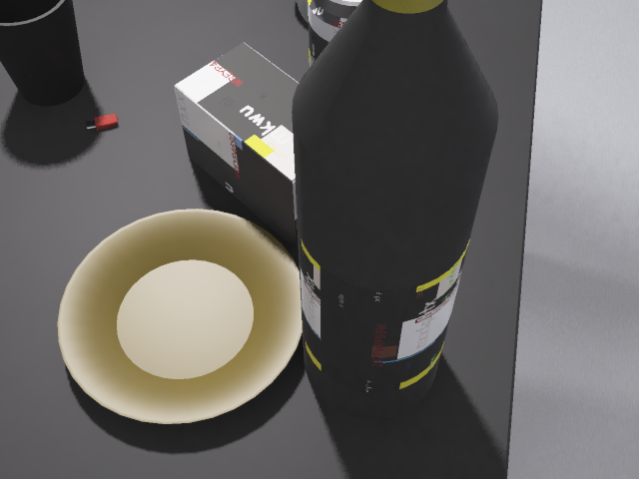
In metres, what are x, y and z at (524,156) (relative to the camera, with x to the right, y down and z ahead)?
(0.160, -0.065, 0.638)

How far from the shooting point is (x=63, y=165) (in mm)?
636

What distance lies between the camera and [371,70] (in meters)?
0.305

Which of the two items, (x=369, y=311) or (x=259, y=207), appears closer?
(x=369, y=311)

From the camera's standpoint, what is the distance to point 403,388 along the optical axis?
0.484 m

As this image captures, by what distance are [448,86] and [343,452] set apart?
0.890 feet

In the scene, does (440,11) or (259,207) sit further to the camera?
(259,207)

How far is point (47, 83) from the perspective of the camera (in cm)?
64.9

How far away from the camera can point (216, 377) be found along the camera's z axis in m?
0.523

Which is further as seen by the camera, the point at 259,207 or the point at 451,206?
the point at 259,207

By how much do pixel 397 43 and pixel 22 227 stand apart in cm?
39.7

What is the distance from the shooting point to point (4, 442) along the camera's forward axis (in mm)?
507

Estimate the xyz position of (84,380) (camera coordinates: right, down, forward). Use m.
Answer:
(-0.148, 0.089, 0.513)

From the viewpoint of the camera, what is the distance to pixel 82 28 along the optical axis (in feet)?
2.387

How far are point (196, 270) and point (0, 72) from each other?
0.906ft

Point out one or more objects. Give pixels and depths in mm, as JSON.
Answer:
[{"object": "plug", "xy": [103, 122], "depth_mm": 655}, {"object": "box", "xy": [245, 133], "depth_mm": 550}]

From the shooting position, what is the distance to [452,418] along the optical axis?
0.514m

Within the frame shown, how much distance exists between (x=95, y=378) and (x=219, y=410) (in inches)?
3.28
